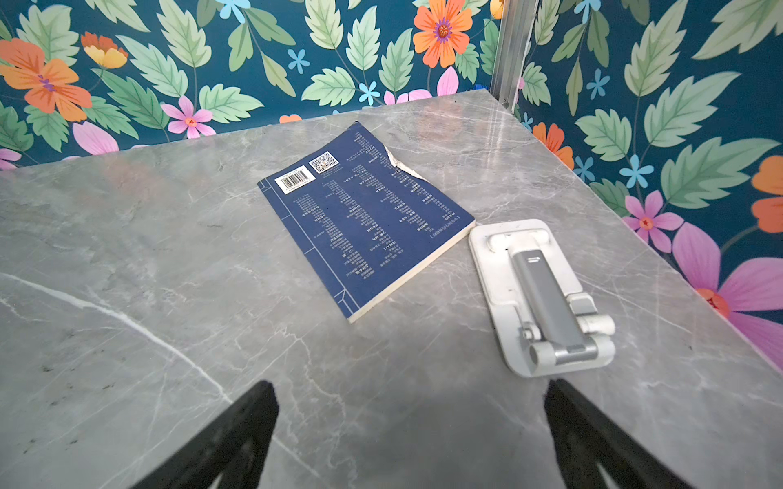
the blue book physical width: 12.4 cm
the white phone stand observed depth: 16.9 cm
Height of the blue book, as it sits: 1.7 cm
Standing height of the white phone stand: 2.1 cm
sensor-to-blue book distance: 23.9 cm
